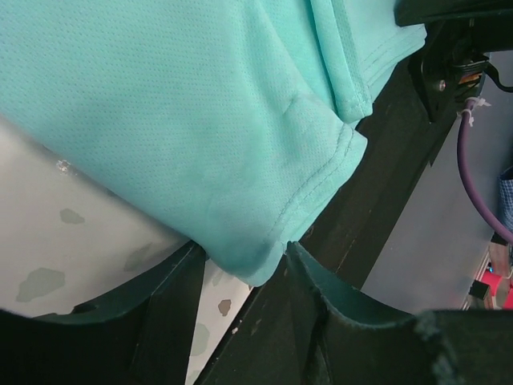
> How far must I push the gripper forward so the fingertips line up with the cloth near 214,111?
About 3.1 centimetres
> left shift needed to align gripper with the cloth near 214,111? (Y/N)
Y
